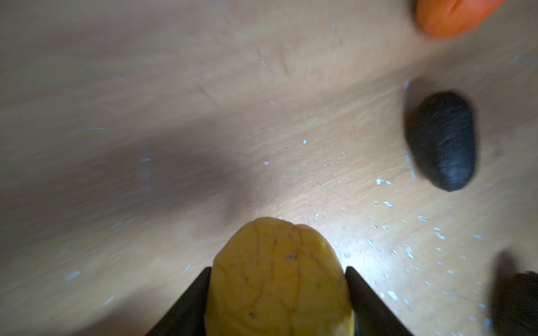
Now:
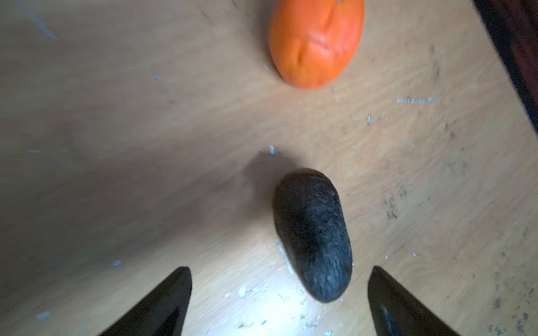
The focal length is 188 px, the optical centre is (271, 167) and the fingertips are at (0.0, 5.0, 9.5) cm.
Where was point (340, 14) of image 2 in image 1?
out of view
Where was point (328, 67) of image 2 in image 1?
[476, 16]
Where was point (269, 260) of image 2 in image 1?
[399, 164]
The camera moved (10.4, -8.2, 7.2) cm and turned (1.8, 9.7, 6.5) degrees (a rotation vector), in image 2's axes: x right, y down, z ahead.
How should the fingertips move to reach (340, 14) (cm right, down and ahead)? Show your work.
In image 1: out of view, so can't triangulate
Depth ≈ 11.6 cm
Right of the camera ≈ 4.3 cm
Down from the camera ≈ -8.9 cm
Offset = (right, down, depth) − fingertips = (4.3, -8.9, 11.6) − (0.0, 5.0, 9.5) = (4.3, -13.9, 2.1) cm
Is that point where the fingertips would close? no
